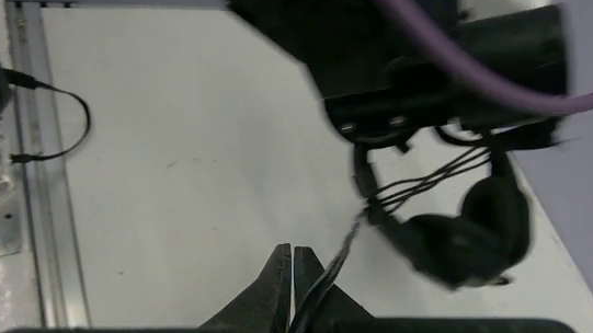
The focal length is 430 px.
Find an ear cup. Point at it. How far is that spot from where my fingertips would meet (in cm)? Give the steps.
Where the fingertips would meet: at (289, 248), depth ~ 14.9 cm
Ear cup: at (494, 204), depth ~ 41.5 cm
Forward = object depth - fingertip depth = 41.5 - 14.9 = 26.6 cm
Right of the fingertips ~ 19.5 cm
Down from the fingertips ~ 0.0 cm
Straight-line distance = sqrt(forward**2 + right**2 + down**2) = sqrt(26.6**2 + 19.5**2 + 0.0**2) = 33.0 cm
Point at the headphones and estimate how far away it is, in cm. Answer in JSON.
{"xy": [466, 249], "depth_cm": 38.6}
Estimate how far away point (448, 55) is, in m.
0.16
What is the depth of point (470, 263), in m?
0.39
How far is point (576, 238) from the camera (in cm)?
67.8
